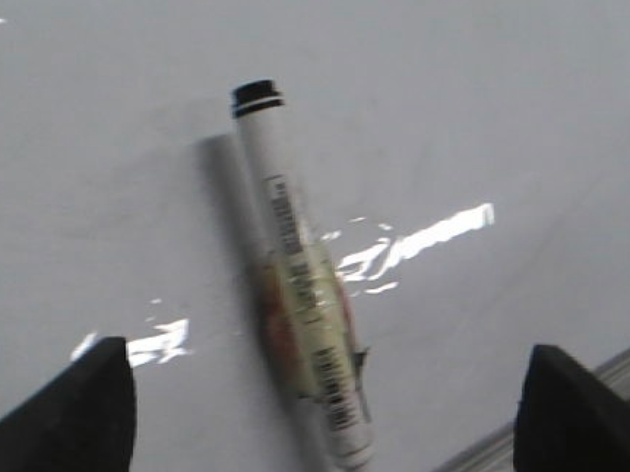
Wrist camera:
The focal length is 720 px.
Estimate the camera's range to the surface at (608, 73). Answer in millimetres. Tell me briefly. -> About 333 mm.
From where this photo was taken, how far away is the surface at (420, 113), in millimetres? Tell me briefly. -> 269 mm or so.
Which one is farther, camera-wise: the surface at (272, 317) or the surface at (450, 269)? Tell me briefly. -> The surface at (450, 269), I'd say.
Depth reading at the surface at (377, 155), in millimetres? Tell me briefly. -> Close to 256 mm.
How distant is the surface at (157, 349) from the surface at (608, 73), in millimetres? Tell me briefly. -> Around 246 mm.
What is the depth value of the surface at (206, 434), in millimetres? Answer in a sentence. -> I'd say 217 mm.
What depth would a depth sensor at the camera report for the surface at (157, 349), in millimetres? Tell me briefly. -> Around 211 mm.
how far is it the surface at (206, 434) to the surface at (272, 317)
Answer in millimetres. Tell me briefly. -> ~39 mm
